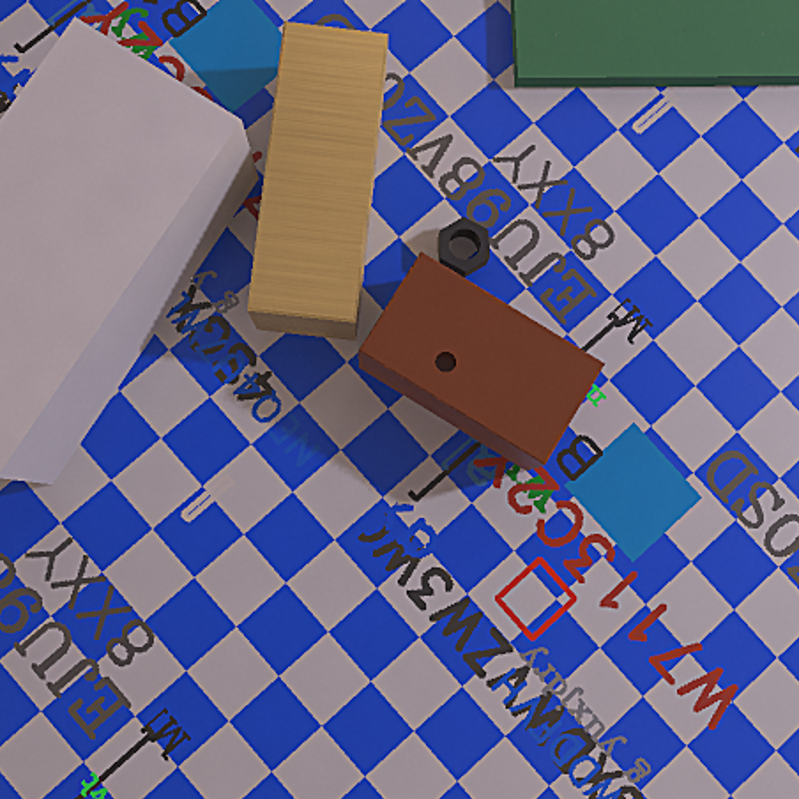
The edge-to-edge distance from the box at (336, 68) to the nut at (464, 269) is 2cm.
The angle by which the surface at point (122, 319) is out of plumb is 0°.
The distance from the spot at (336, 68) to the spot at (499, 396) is 11cm.
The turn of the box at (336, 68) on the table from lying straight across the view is 84°.
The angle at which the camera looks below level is 82°.
